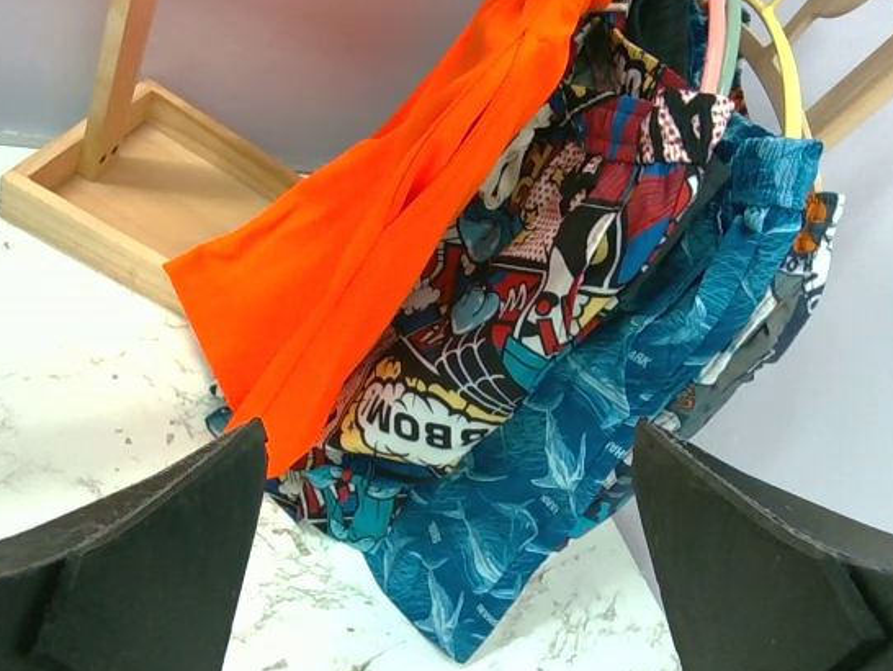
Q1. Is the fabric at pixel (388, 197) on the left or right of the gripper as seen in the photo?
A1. left

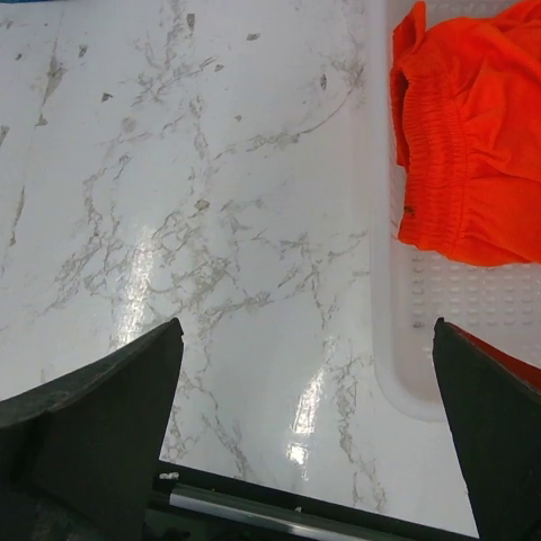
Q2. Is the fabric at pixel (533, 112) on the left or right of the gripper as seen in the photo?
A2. right

